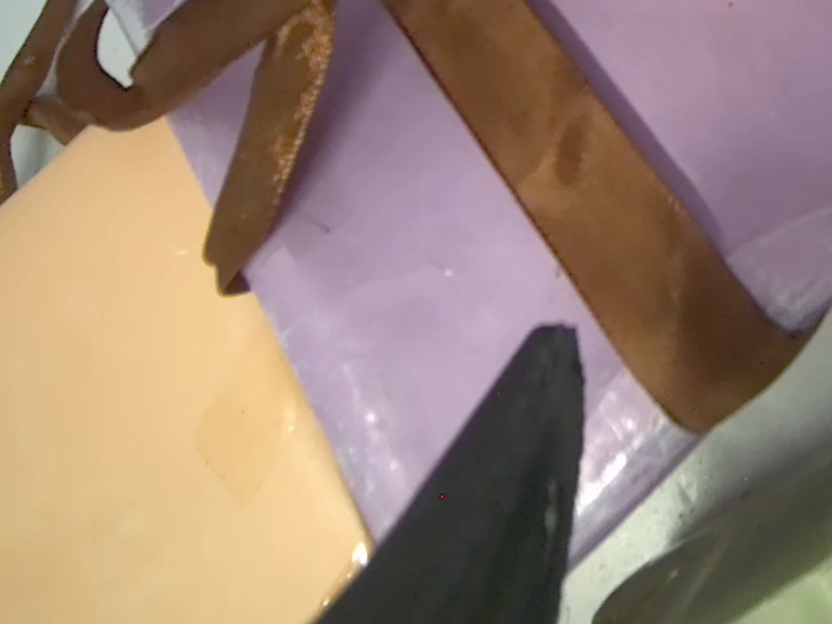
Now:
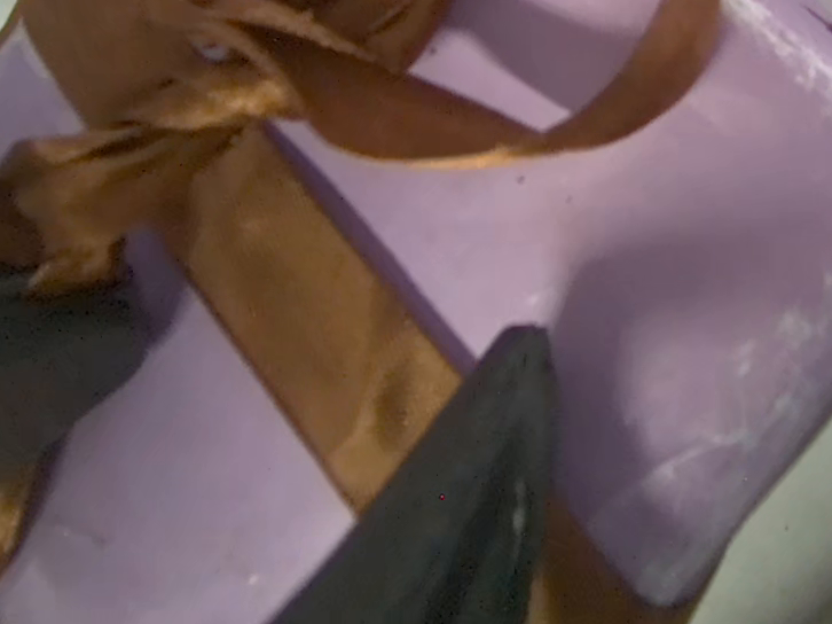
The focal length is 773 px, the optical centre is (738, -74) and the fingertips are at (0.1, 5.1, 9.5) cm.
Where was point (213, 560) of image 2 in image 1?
[416, 254]
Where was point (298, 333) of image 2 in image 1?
[494, 87]
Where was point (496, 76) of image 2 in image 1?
out of view
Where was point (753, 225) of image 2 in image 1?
out of view
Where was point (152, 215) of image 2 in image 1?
out of view
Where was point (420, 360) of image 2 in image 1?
[594, 119]
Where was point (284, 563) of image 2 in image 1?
[474, 263]
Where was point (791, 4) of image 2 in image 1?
out of view
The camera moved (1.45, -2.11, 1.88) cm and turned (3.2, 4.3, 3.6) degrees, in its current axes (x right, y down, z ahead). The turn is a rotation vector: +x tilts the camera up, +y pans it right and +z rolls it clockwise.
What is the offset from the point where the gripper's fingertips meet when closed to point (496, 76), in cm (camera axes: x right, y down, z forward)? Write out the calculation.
Match in image 1: out of view, so can't triangulate
Depth by eye ≈ 10.6 cm
Right of the camera ≈ -3.3 cm
Down from the camera ≈ 1.9 cm
Offset = (right, down, depth) - fingertips = (-3.3, 1.9, 10.6) - (0.1, 5.1, 9.5) = (-3.4, -3.2, 1.1) cm
Would closing now pinch that exact spot? no
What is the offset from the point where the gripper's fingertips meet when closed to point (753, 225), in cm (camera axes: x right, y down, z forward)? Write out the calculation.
Match in image 1: out of view, so can't triangulate
Depth by eye ≈ 9.5 cm
Right of the camera ≈ 0.2 cm
Down from the camera ≈ 3.4 cm
Offset = (right, down, depth) - fingertips = (0.2, 3.4, 9.5) - (0.1, 5.1, 9.5) = (0.1, -1.7, 0.0) cm
Would closing now pinch that exact spot? maybe
